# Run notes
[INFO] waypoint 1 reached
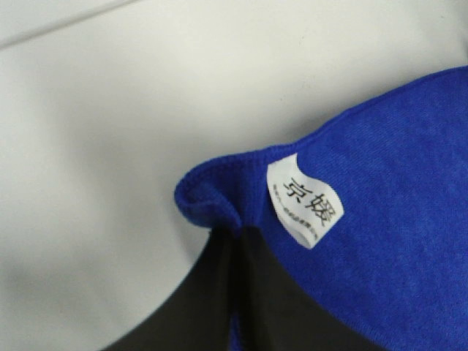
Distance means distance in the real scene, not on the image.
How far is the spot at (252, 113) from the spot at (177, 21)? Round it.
Roughly 7cm.

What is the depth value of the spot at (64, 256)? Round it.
Roughly 18cm.

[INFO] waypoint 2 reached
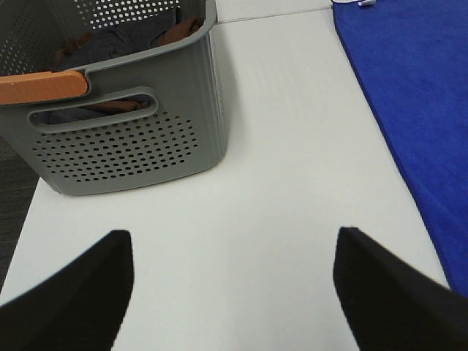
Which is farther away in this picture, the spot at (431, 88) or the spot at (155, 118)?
The spot at (431, 88).

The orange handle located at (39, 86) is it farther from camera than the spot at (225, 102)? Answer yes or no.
No.

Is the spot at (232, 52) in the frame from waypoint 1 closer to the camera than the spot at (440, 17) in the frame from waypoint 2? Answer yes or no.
Yes.

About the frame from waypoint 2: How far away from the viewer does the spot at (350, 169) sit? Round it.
Roughly 44cm.

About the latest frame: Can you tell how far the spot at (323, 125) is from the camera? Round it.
Roughly 50cm.

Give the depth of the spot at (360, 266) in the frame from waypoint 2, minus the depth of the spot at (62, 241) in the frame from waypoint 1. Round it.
-8cm.

